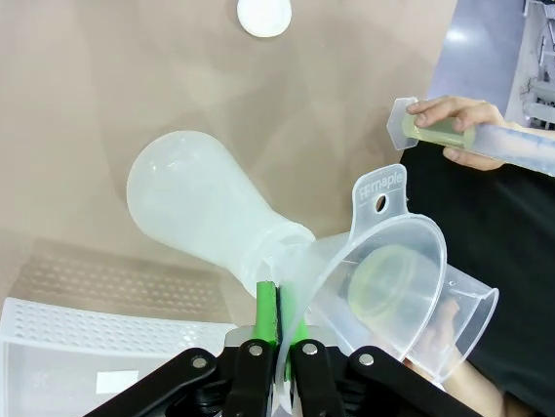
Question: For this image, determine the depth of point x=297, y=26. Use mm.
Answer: approximately 332 millimeters

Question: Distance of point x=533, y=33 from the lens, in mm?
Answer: approximately 2601 millimeters

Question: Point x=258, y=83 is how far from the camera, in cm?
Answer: approximately 33.1 centimeters

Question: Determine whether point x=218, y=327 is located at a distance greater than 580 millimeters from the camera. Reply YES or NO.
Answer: NO

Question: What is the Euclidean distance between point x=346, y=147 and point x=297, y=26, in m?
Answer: approximately 0.162 meters

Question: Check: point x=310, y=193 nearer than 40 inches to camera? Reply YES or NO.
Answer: YES

